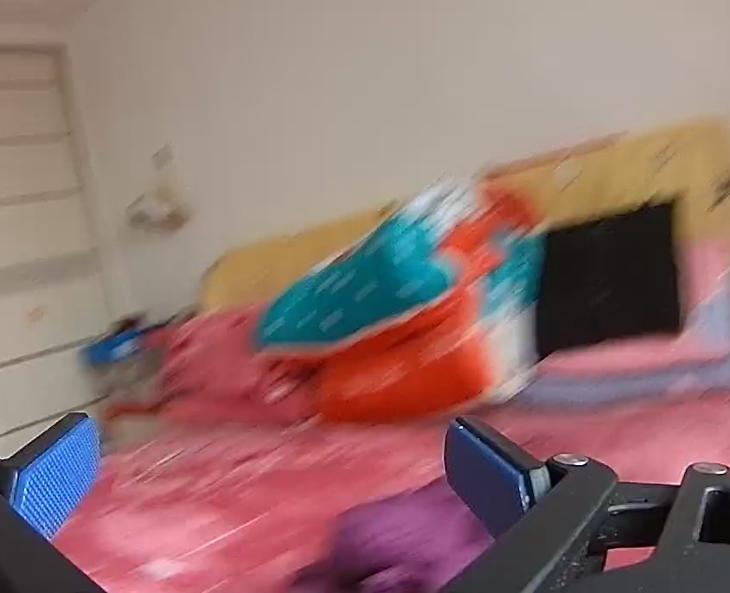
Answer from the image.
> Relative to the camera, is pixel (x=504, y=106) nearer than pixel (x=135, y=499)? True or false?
False.
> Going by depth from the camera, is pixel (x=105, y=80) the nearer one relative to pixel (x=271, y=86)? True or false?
False.
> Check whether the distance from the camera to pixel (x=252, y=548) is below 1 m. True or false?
True.
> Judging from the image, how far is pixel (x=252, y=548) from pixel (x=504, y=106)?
The distance is about 1.36 m.
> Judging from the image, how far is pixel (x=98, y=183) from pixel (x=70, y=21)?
Around 0.90 m.
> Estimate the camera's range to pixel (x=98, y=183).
It's about 2.87 m away.
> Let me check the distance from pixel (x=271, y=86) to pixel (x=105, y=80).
roughly 1.06 m
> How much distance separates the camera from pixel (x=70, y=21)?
Depth: 2.84 m.
